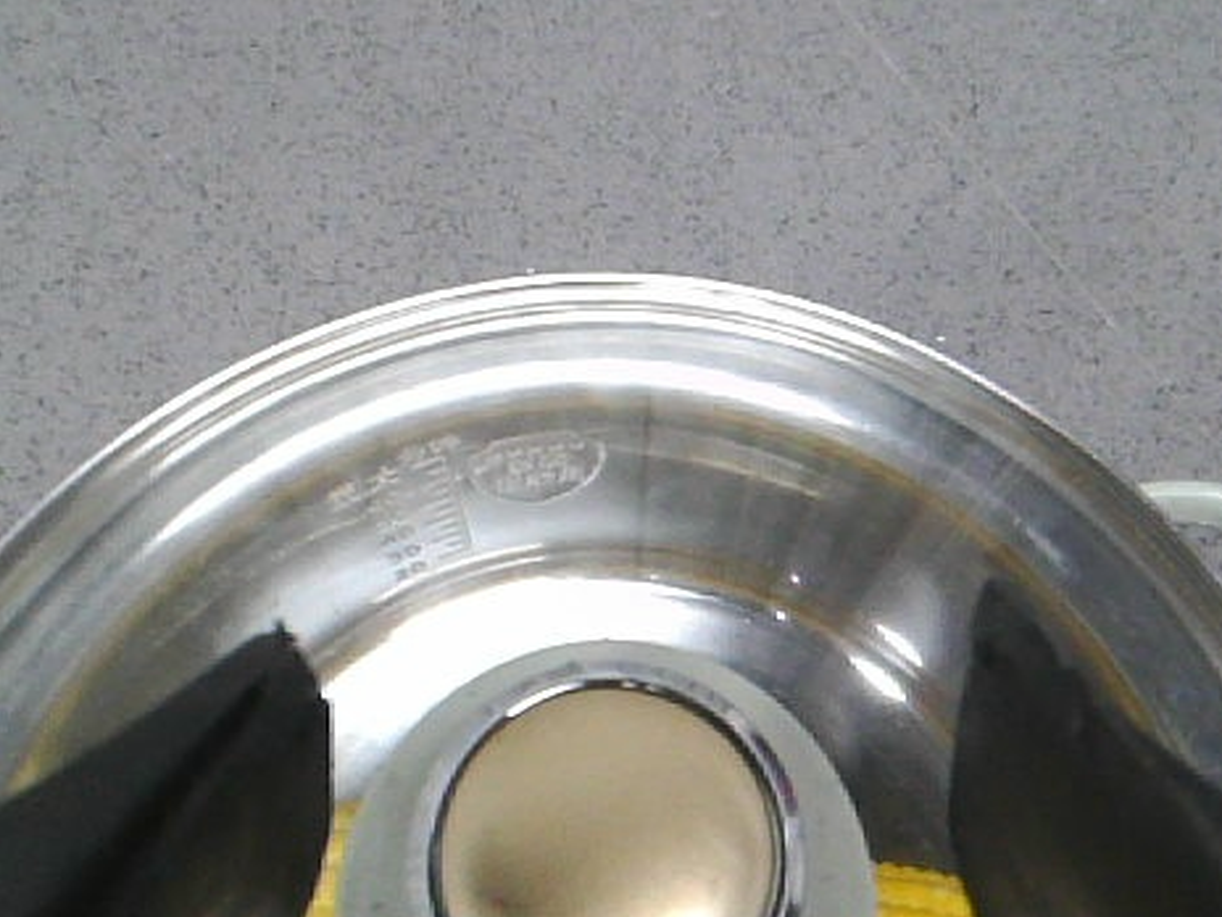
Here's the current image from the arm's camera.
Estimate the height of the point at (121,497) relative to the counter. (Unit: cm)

13.6 cm.

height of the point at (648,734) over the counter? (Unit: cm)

19.3 cm.

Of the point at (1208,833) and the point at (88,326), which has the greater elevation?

The point at (1208,833).

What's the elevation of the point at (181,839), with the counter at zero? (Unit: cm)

25.7 cm.

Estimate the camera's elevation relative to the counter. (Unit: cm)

34.3 cm.

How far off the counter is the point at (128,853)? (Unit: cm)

26.3 cm.

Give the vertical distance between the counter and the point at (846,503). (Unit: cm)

11.2 cm.

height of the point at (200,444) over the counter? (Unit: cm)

13.6 cm.

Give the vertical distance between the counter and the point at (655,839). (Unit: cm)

19.3 cm.

